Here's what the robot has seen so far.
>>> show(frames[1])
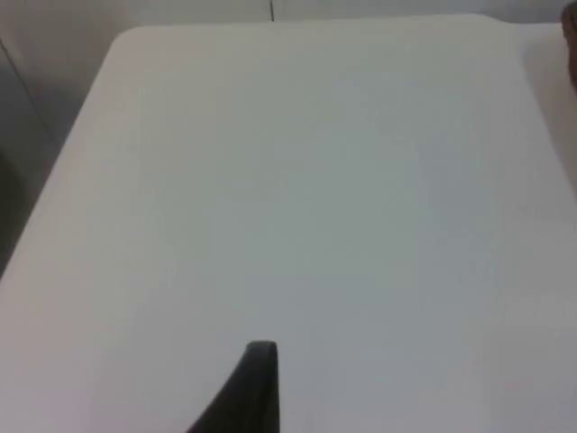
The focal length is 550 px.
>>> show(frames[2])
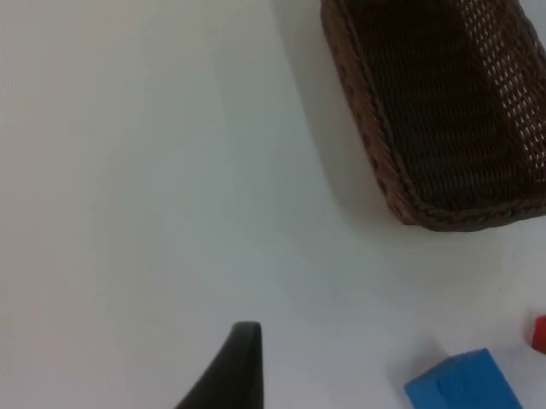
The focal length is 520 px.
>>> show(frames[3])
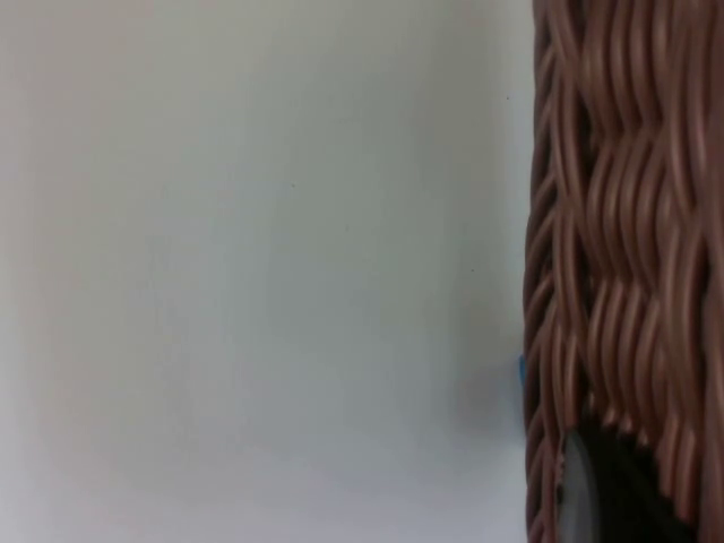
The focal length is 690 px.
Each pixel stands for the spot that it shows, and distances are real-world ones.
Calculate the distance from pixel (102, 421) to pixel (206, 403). 3.8 cm
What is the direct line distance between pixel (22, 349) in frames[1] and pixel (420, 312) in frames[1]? 32.1 cm
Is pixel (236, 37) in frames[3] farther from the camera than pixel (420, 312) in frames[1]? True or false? false
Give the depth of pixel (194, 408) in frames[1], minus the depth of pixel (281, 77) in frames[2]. -7.4 cm
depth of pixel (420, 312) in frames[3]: 32.1 cm
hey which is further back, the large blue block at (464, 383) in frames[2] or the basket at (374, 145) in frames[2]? the basket
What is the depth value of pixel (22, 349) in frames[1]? 44.8 cm
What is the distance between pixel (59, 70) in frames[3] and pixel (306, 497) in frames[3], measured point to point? 19.3 cm
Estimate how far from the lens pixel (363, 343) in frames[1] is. 43.4 cm
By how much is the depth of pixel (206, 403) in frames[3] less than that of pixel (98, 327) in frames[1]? 18.2 cm
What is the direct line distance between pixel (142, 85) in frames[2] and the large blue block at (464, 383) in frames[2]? 34.2 cm
